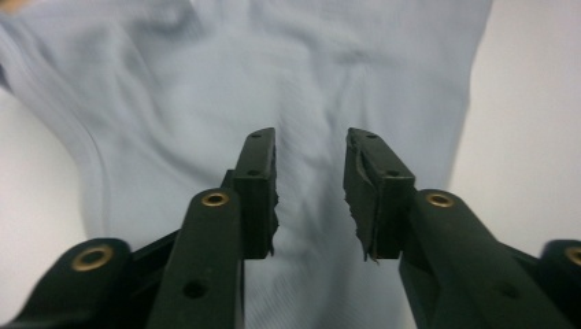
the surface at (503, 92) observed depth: 16.5 centimeters
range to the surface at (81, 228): 15.2 centimeters
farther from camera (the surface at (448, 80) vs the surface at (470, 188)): the surface at (448, 80)
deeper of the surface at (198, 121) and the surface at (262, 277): the surface at (198, 121)
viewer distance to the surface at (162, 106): 19.1 centimeters
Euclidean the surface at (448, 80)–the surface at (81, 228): 21.8 centimeters
